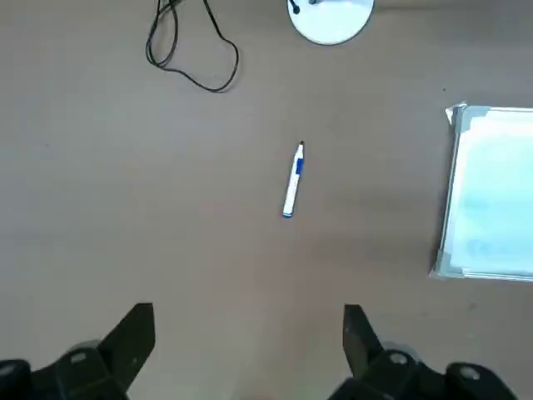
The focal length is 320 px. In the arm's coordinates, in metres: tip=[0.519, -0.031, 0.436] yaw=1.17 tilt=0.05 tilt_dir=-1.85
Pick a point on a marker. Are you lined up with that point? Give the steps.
Marker: pixel (292, 180)
Spot straight below the gripper: (280, 200)
Offset right in the image ≈ 0.022 m
Offset up in the image ≈ 0.038 m
Image right, in the arm's axes = (cos(yaw), sin(yaw)) = (cos(1.17), sin(1.17)) = (0.390, 0.921)
Image up, in the arm's axes = (-sin(yaw), cos(yaw)) = (-0.921, 0.390)
Move = offset right × image right + offset up × image up = 0.022 × (0.390, 0.921) + 0.038 × (-0.921, 0.390) = (-0.026, 0.035) m
Goal = tip + move = (0.519, -0.031) + (-0.026, 0.035) = (0.493, 0.004) m
Length of the move = √((-0.026)² + 0.035²) = 0.044 m
Lined up (within 0.02 m)? 0.044 ≥ 0.02, so no
